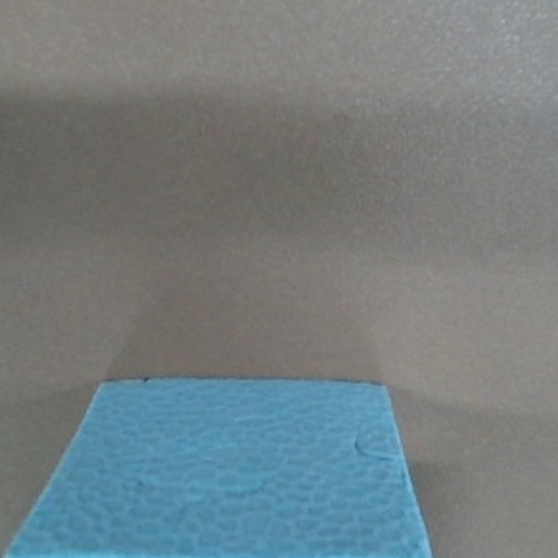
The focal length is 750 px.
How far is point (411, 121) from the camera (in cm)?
14.3
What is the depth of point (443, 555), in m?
0.17
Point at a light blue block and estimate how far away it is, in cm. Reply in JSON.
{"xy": [232, 497], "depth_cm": 10.9}
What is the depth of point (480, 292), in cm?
15.1
